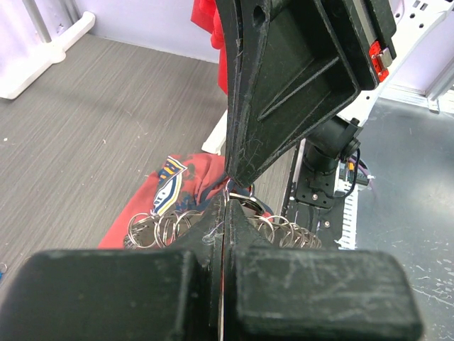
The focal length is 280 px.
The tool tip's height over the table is 33.5 centimeters.
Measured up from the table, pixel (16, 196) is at 0.0 centimeters.
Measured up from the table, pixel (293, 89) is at 37.8 centimeters.
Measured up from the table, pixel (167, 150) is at 0.0 centimeters.
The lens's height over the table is 47.0 centimeters.
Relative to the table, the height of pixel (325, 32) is 39.9 centimeters.
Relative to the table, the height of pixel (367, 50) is 39.4 centimeters.
